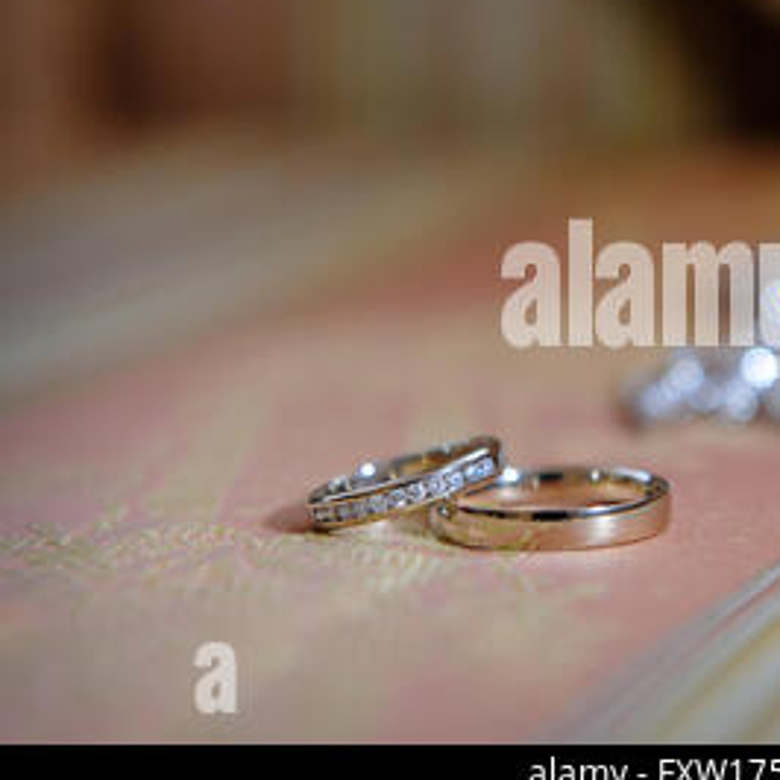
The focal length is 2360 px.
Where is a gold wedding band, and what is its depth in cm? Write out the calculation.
Position in the image: (555, 508)
Opposite edges: (432, 520), (667, 502)
Size in the image = √((667 - 432)² + (520 - 502)²) = 236 px
True size ≈ 2.0 cm
Distance = focal length · true size / size in the image = 2360 · 2.0 / 236 = 20.0 cm
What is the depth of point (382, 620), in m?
0.188
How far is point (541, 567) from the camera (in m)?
0.200
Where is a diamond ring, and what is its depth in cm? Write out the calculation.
Position in the image: (406, 485)
Opposite edges: (312, 511), (499, 455)
Size in the image = √((499 - 312)² + (511 - 455)²) = 195 px
True size ≈ 1.7 cm
Distance = focal length · true size / size in the image = 2360 · 1.7 / 195 = 20.6 cm
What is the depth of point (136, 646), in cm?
18.3
